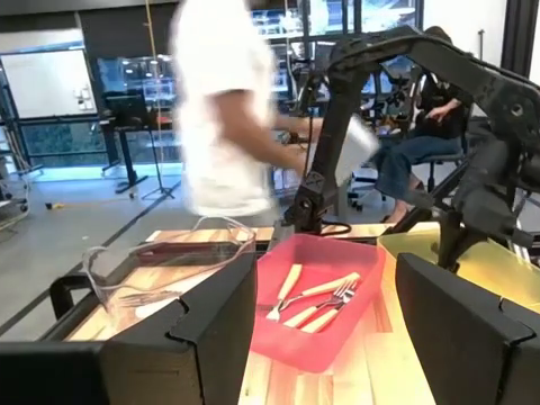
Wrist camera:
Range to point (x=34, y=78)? roughly 15.0 ft
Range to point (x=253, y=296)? roughly 0.3 ft
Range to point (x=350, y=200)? roughly 11.1 ft
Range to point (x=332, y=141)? roughly 2.1 ft
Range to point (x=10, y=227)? roughly 11.6 ft
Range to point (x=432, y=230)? roughly 2.2 ft
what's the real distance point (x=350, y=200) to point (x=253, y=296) roughly 11.0 ft
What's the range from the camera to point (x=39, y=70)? roughly 14.9 ft
